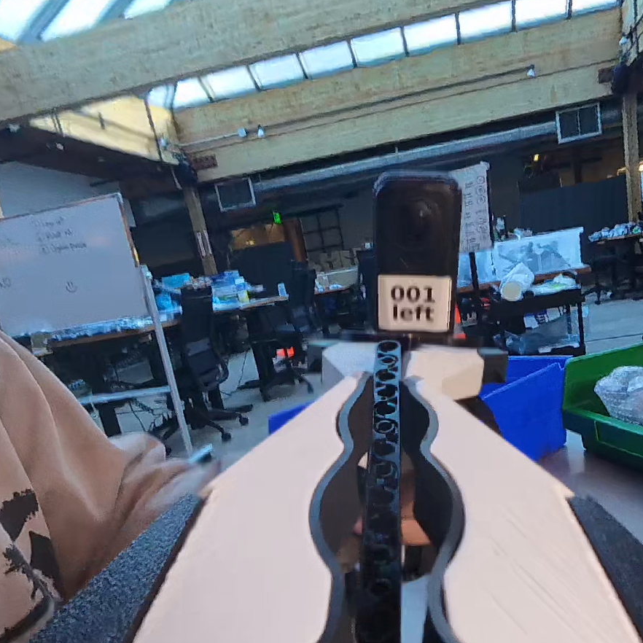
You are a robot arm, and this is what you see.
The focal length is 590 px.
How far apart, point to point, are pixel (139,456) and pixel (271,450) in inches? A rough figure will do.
16

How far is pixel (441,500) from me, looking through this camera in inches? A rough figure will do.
4

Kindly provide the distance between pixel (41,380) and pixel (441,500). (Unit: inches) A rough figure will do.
16

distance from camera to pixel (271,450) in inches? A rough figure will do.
4

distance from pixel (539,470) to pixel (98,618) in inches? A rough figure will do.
3

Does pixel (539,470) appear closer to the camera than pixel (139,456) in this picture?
yes

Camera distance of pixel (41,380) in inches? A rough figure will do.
17

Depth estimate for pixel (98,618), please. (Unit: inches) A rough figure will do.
3

